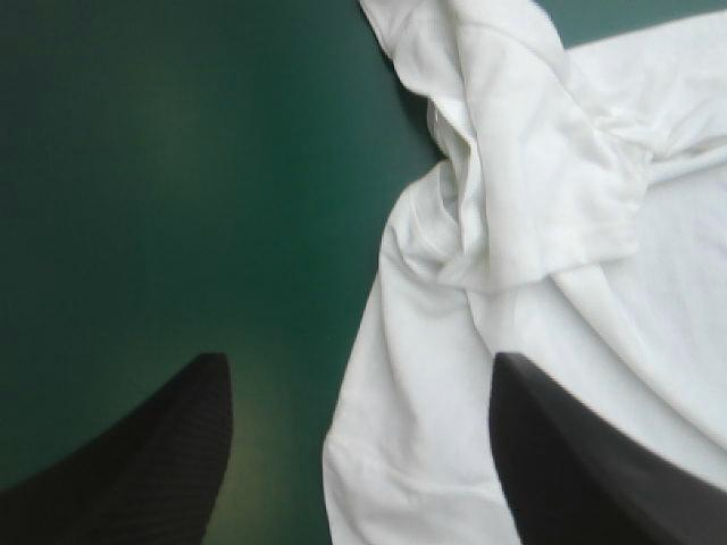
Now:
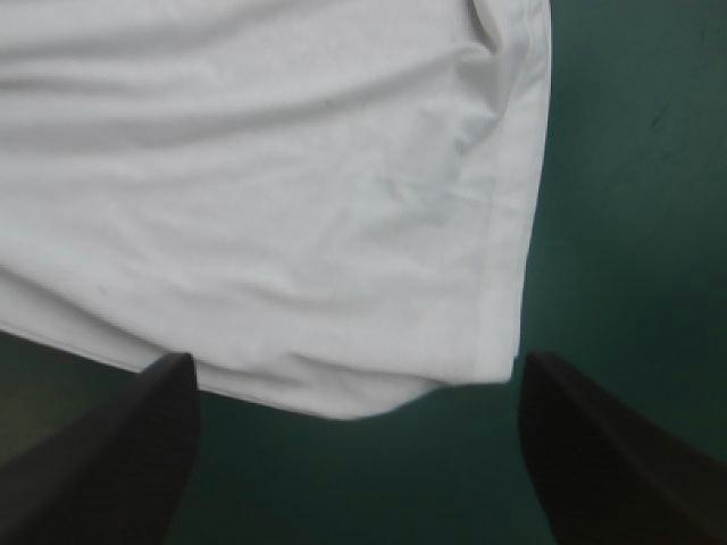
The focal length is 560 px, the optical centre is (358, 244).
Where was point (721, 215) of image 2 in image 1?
out of view
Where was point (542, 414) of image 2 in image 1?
on the gripper
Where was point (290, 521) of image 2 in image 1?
out of view
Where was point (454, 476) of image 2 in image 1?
out of view
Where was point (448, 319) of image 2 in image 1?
out of view
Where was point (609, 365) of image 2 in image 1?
out of view
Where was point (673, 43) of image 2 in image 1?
out of view
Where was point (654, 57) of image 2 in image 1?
out of view
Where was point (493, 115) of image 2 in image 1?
out of view
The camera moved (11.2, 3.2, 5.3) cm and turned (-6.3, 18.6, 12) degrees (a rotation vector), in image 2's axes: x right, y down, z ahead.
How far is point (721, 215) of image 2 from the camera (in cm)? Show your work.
Same point in image 1: out of view, so can't triangulate
Depth by eye ≈ 35.3 cm
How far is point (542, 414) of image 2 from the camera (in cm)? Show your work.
Same point in image 1: it moves with the camera, so can't triangulate
Depth by eye ≈ 10.7 cm
